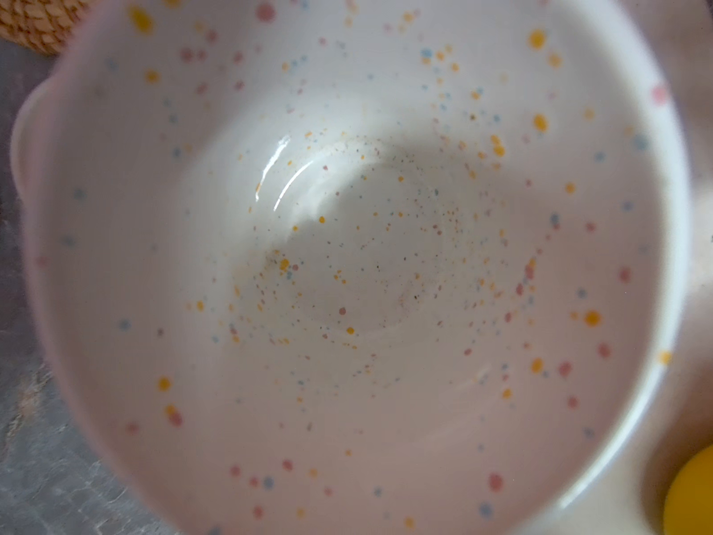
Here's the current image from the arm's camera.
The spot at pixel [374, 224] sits 0.118 m from the camera.
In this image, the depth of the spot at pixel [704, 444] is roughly 0.139 m.
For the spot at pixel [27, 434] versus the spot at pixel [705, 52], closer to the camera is the spot at pixel [705, 52].
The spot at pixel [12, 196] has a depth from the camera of 0.145 m.
